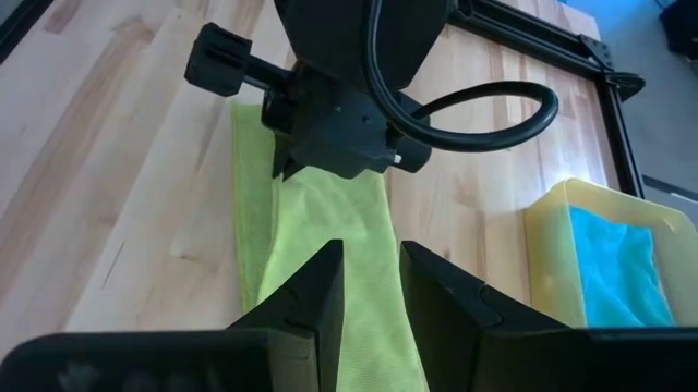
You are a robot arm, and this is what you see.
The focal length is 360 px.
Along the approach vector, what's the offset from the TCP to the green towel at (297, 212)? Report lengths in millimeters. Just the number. 214
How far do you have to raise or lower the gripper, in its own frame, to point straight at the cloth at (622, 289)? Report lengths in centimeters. 18.0 down
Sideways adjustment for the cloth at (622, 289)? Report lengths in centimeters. 29.2 right
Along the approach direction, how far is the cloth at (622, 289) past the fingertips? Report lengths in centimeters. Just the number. 23.1
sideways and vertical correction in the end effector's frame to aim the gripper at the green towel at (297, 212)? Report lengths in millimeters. 59 left, 80 down
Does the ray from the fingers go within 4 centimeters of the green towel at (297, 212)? nope
